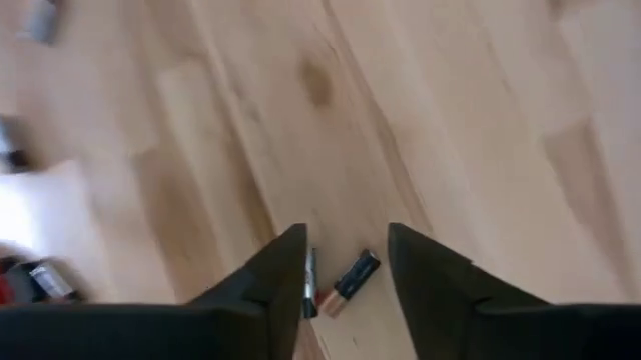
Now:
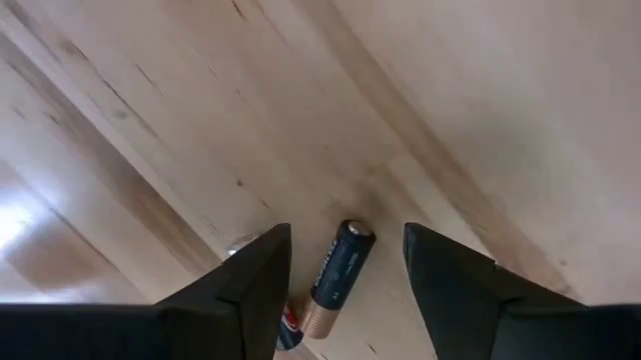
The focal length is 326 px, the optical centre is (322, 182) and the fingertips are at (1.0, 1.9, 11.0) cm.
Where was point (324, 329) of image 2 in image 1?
[335, 311]
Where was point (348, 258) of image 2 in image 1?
[364, 266]
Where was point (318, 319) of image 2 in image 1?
[334, 302]
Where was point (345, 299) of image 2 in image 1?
[353, 293]
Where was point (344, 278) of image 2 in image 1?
[358, 279]
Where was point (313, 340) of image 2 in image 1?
[327, 317]
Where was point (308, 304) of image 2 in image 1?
[330, 292]
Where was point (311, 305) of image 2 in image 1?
[332, 293]
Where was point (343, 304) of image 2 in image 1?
[351, 296]
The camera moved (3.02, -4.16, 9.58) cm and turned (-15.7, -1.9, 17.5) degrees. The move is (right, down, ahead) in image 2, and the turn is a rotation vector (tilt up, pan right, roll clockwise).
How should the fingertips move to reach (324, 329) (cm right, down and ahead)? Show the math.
Match in image 1: (335, 311)
Lens distortion: small
Corrected for the turn = (335, 311) rotated by (15.7, 1.9, -17.5) degrees = (367, 206)
Parallax in y = 206 - 329 = -123 px
Pixels from centre = 206 - 182 = 24 px
Depth = (focal length * move down - pixels from centre * move ahead) / parallax = (326 * (-4.16) - 24 * 9.58) / (-123) = (-1356.16 - 229.92) / (-123) = -1586.08 / (-123) = 12.9 cm
Right of the camera = (x - centre x) * depth / focal length = (324 - 322) * 12.9 / 326 = 0.1 cm
Down from the camera = (y - centre y) * depth / focal length = (329 - 182) * 12.9 / 326 = 5.8 cm
From the fingertips = (right, down, depth) - fingertips = (0.1, 5.8, 12.9) - (1.0, 1.9, 11.0) = (-0.9, 3.9, 1.9) cm
Between the fingers? no
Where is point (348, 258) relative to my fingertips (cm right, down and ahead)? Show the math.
Match in image 1: (364, 266)
Lens distortion: small
Corrected for the turn = (364, 266) rotated by (15.7, 1.9, -17.5) degrees = (383, 159)
Parallax in y = 159 - 258 = -99 px
Pixels from centre = 159 - 182 = -23 px
Depth = (focal length * move down - pixels from centre * move ahead) / parallax = (326 * (-4.16) - (-23) * 9.58) / (-99) = (-1356.16 - (-220.34)) / (-99) = -1135.82 / (-99) = 11.5 cm
Right of the camera = (x - centre x) * depth / focal length = (348 - 322) * 11.5 / 326 = 0.9 cm
Down from the camera = (y - centre y) * depth / focal length = (258 - 182) * 11.5 / 326 = 2.7 cm
From the fingertips = (right, down, depth) - fingertips = (0.9, 2.7, 11.5) - (1.0, 1.9, 11.0) = (-0.1, 0.8, 0.5) cm
Between the fingers? yes
